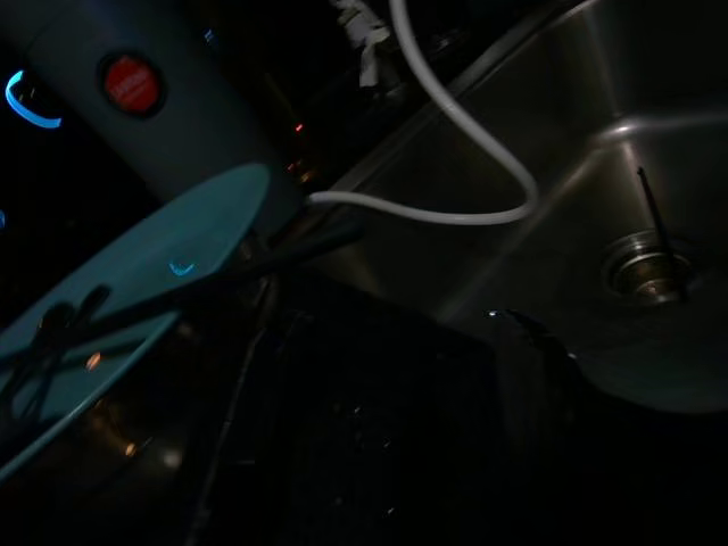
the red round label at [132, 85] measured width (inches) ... 1.4
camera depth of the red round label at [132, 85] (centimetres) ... 33.5
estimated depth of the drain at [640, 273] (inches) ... 18.1
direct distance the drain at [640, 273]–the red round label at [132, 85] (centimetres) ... 48.6
